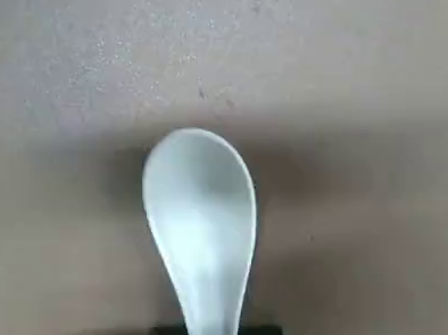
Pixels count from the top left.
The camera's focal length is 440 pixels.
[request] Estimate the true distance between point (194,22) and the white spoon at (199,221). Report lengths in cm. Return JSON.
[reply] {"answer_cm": 6.4}
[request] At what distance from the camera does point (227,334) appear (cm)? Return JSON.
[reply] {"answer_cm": 13.6}
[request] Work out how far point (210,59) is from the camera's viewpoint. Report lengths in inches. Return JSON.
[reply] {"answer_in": 5.8}
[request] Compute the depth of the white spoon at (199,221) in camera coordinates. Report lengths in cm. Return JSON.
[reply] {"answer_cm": 14.2}
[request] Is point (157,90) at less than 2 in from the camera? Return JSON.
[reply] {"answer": false}
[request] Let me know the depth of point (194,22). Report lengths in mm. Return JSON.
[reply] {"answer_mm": 145}
